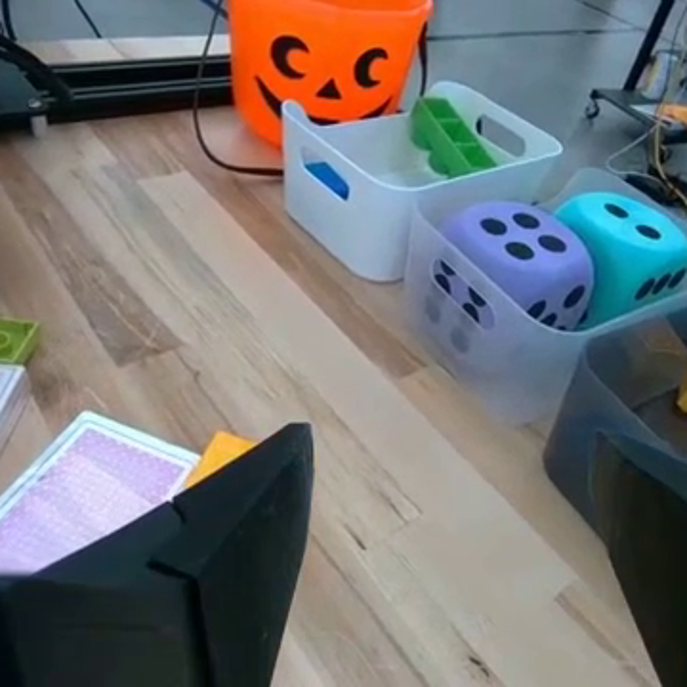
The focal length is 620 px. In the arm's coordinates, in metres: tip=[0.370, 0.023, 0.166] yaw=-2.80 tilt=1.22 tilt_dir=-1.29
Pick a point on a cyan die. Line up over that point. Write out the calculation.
Cyan die: pixel (630, 249)
Going straight down, the gripper lands: below the image
Gap right in the image ≈ 0.154 m
Gap up in the image ≈ 0.261 m
Image right, in the arm's axes = (cos(yaw), sin(yaw)) = (cos(-2.80), sin(-2.80)) = (-0.942, -0.335)
Image up, in the arm's axes = (-sin(yaw), cos(yaw)) = (0.335, -0.942)
Move = gap right × image right + gap up × image up = 0.154 × (-0.942, -0.335) + 0.261 × (0.335, -0.942) = (-0.058, -0.297) m
New position = tip + move = (0.370, 0.023) + (-0.058, -0.297) = (0.312, -0.274) m
Length of the move = √((-0.058)² + (-0.297)²) = 0.303 m
Already lined up (within 0.02 m)? 0.303 ≥ 0.02, so no
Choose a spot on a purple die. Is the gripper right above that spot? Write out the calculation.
Purple die: pixel (520, 258)
Going straight down, the gripper lands: below the image
Gap right in the image ≈ 0.076 m
Gap up in the image ≈ 0.227 m
Image right, in the arm's axes = (cos(yaw), sin(yaw)) = (cos(-2.80), sin(-2.80)) = (-0.942, -0.335)
Image up, in the arm's axes = (-sin(yaw), cos(yaw)) = (0.335, -0.942)
Move = gap right × image right + gap up × image up = 0.076 × (-0.942, -0.335) + 0.227 × (0.335, -0.942) = (0.004, -0.239) m
New position = tip + move = (0.370, 0.023) + (0.004, -0.239) = (0.374, -0.216) m
Length of the move = √(0.004² + (-0.239)²) = 0.239 m
Lined up (within 0.02 m)? 0.239 ≥ 0.02, so no
